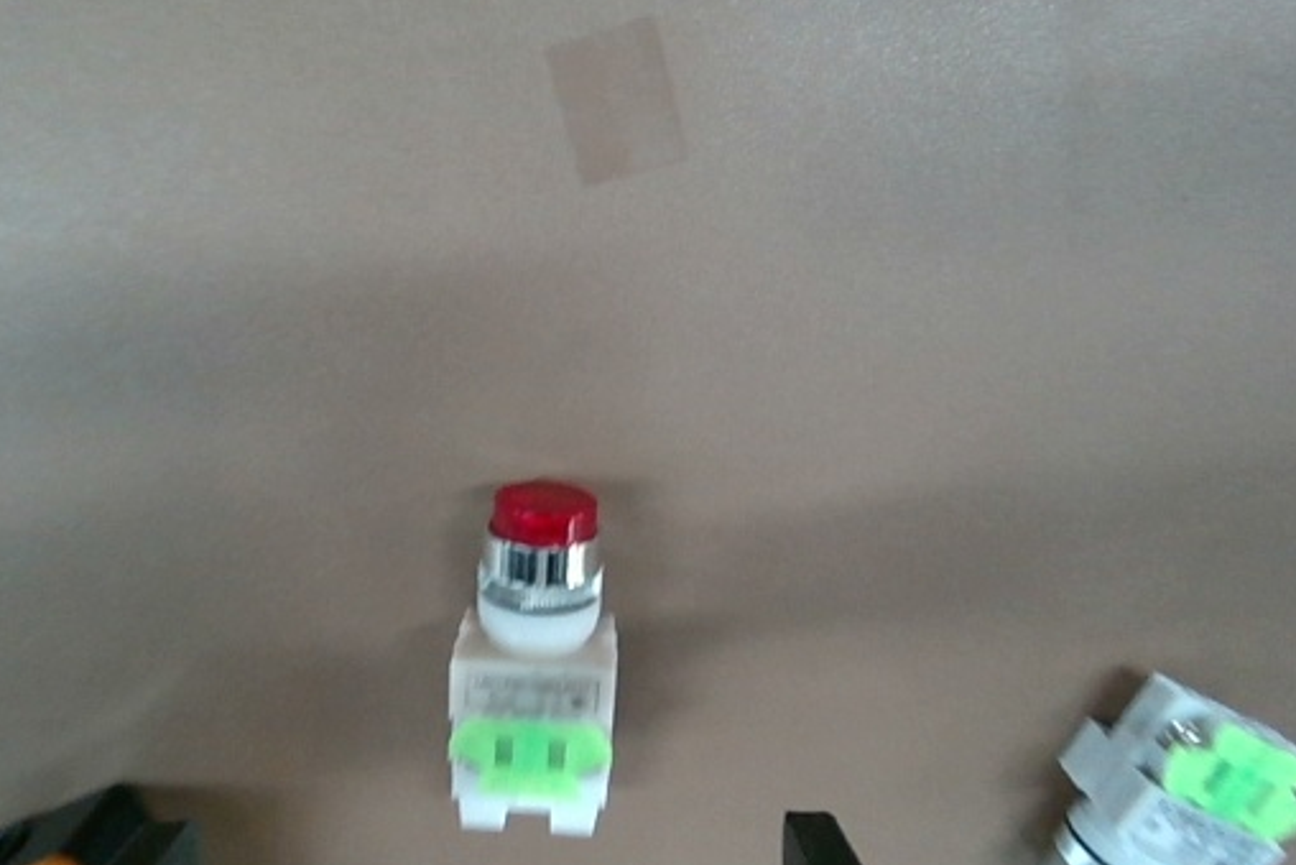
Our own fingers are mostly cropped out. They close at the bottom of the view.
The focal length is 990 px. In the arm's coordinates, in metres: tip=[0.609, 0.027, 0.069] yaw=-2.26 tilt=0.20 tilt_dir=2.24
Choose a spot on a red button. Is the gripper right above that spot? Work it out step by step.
Red button: at (537, 662)
Where the gripper would land: (521, 682)
Gap right in the picture ≈ 0.004 m
Gap up in the picture ≈ 0.005 m
Picture right, in the arm's axes = (cos(yaw), sin(yaw)) = (cos(-2.26), sin(-2.26)) = (-0.636, -0.772)
Picture up, in the arm's axes = (-sin(yaw), cos(yaw)) = (0.772, -0.636)
Move = gap right × picture right + gap up × picture up = 0.004 × (-0.636, -0.772) + 0.005 × (0.772, -0.636) = (0.001, -0.006) m
Target = tip + move = (0.609, 0.027) + (0.001, -0.006) = (0.610, 0.021) m
Distance to move = √(0.001² + (-0.006)²) = 0.006 m
Lined up (within 0.02 m)? 0.006 < 0.02, so yes
